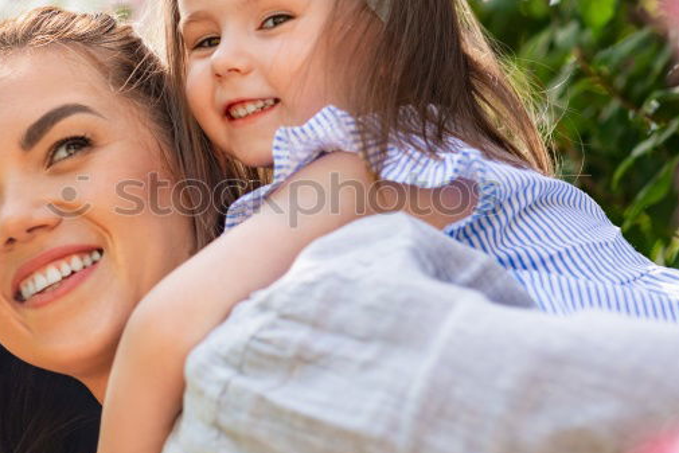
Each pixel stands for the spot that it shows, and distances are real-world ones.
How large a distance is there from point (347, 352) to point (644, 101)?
1.46 meters

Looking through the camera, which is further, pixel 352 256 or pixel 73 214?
pixel 73 214

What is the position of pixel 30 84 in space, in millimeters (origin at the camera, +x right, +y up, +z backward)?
(-400, 184, -1822)

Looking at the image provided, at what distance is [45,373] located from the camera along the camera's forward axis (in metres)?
2.10

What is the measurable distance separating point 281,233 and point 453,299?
38cm

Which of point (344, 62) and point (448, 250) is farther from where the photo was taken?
point (344, 62)

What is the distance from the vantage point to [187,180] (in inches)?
73.4

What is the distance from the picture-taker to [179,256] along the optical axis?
5.86 feet

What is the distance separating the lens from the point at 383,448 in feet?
3.62

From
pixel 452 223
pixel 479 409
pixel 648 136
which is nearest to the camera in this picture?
pixel 479 409

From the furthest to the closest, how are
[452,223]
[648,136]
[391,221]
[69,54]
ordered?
[648,136] > [69,54] > [452,223] > [391,221]

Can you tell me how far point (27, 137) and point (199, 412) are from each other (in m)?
0.64

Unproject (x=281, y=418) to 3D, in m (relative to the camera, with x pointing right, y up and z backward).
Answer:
(-0.05, -0.16, -1.17)

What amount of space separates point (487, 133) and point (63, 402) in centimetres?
75

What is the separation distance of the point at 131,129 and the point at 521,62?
3.19 feet

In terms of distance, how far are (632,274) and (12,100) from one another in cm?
80

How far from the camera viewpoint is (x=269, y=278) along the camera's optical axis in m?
1.45

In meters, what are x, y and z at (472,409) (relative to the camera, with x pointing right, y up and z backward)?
(0.10, -0.14, -1.08)

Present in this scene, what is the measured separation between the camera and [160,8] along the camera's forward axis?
1993 millimetres

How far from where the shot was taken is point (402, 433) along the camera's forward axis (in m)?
1.10

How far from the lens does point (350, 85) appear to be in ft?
5.72

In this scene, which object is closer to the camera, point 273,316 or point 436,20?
point 273,316

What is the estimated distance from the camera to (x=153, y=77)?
6.45 ft
